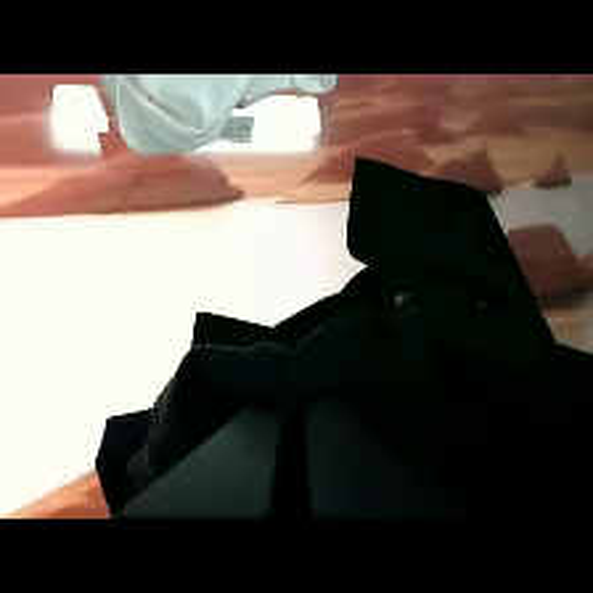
> What's the distance from my viewpoint to pixel column 41, row 340?
17.4 inches
> Straight-line distance, pixel column 125, row 324 to pixel column 41, row 340?
2.3 inches
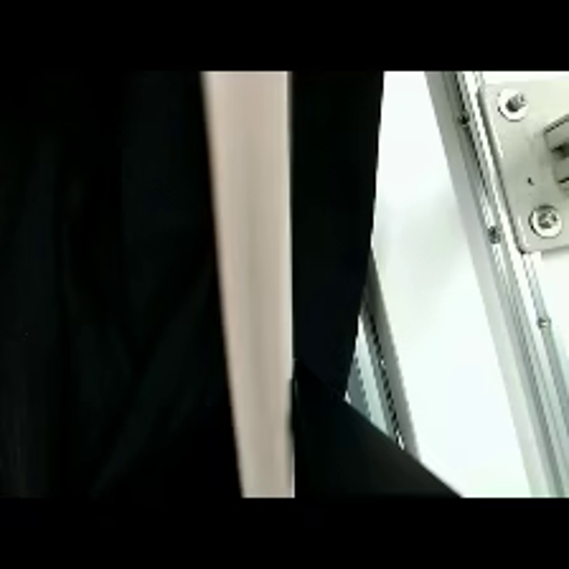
> What's the distance from my viewpoint to pixel column 405, row 181?
13.9 inches
> Straight-line distance, pixel column 549, row 237 to pixel column 522, row 184?
1.4 inches
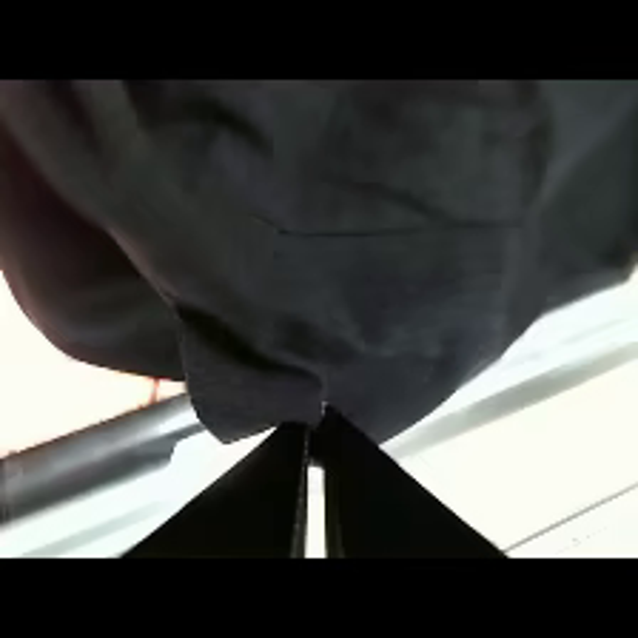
> What's the distance from my viewpoint to pixel column 21, row 385?
10.4 inches
> Straight-line distance, pixel column 115, row 514 to pixel column 172, row 428?
1.8 inches
